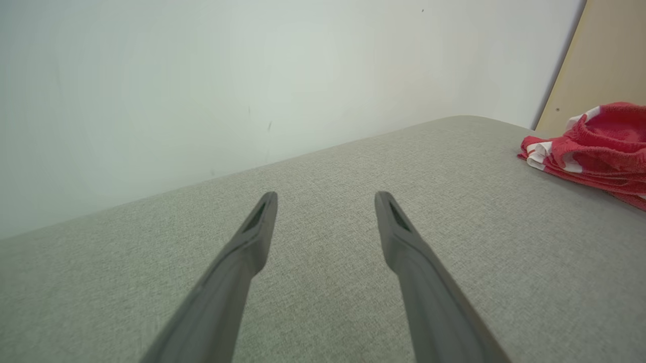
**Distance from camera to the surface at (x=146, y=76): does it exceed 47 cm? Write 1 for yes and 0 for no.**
0

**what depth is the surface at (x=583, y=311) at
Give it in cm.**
It's roughly 14.7 cm from the lens.

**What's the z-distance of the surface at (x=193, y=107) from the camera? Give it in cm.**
Roughly 39.3 cm from the viewpoint.

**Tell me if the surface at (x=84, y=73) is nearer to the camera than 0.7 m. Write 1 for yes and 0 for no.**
1

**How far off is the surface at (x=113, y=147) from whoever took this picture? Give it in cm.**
Roughly 36.1 cm.

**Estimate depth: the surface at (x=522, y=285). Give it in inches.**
6.5 in, roughly.

